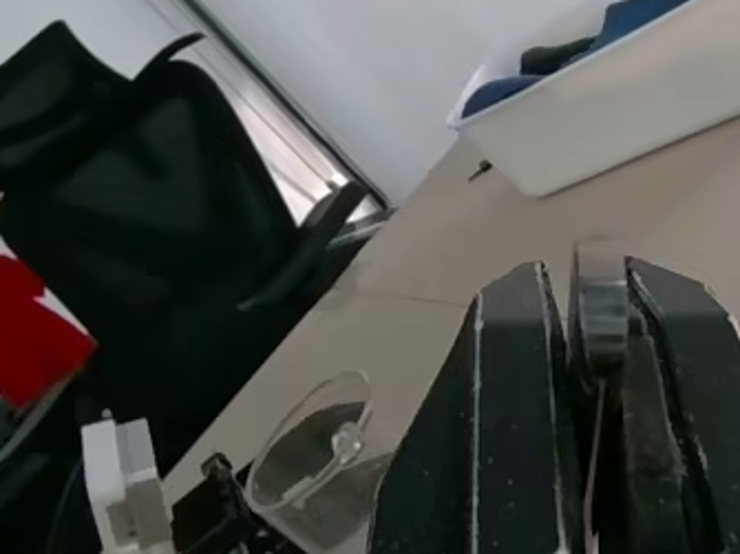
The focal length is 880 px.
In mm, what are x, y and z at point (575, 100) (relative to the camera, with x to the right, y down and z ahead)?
(127, -109, 522)

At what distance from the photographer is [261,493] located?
35.4 centimetres

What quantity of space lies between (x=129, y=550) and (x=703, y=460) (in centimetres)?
34.2

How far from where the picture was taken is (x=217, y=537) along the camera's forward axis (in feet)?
1.22

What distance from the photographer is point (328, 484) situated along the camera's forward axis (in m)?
0.34

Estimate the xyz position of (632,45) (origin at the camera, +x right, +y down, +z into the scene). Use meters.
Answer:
(0.148, -0.130, 0.468)

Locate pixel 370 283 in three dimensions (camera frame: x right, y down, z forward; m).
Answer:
(0.002, 0.005, 0.758)

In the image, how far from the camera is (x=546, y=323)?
0.08m

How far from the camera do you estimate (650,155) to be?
1.759 feet

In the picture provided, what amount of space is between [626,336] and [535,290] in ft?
0.04

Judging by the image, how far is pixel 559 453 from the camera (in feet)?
0.21

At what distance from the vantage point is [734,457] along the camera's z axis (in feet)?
0.20

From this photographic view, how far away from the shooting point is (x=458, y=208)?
28.82 inches

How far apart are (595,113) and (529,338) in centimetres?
47.6

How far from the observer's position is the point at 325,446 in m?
0.37

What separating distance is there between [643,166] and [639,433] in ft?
1.64
